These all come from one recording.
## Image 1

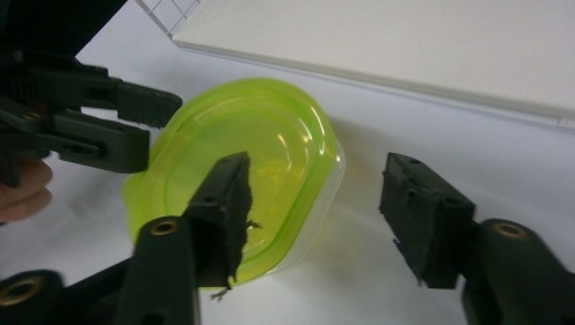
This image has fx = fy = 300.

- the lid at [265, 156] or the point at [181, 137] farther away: the point at [181, 137]
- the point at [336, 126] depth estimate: 20 centimetres
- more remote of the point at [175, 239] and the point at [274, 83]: the point at [274, 83]
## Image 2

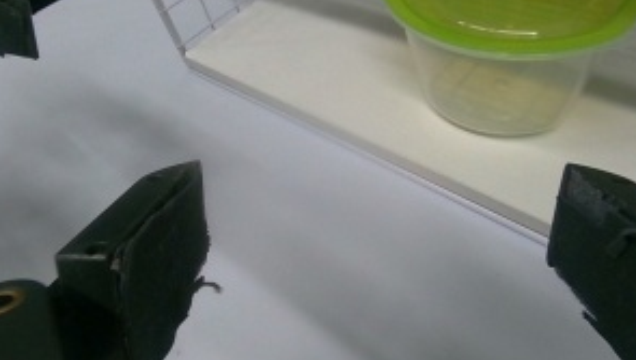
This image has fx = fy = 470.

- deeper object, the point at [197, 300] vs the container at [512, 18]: the point at [197, 300]
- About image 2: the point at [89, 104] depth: 32 centimetres
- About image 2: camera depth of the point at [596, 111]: 21 centimetres
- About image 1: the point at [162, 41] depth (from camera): 35 centimetres
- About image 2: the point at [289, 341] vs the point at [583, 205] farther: the point at [289, 341]
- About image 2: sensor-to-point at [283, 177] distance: 25 centimetres
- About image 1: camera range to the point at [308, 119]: 13 centimetres
